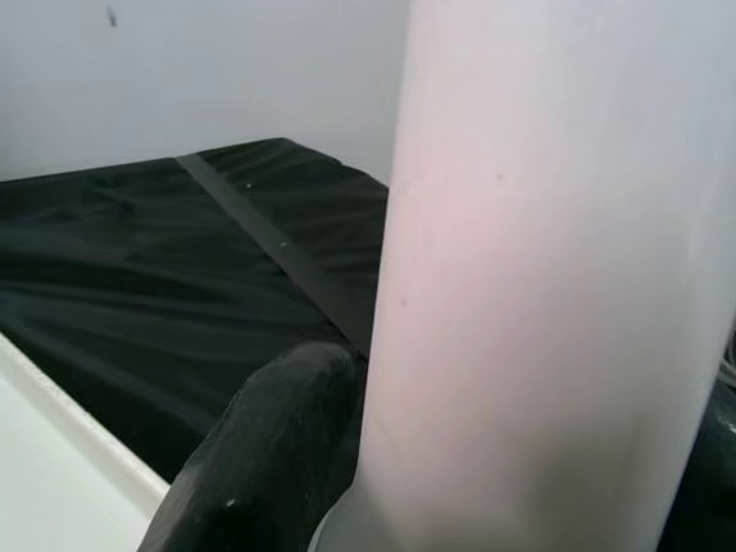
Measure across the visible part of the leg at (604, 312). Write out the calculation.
Real span ≈ 4.0 cm
Endpoints: (382, 275), (728, 333)
Span in pixels = √((728 − 382)² + (333 − 275)²) = 351 px
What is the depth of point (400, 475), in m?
0.060
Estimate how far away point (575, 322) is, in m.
0.052
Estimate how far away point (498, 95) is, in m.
0.051
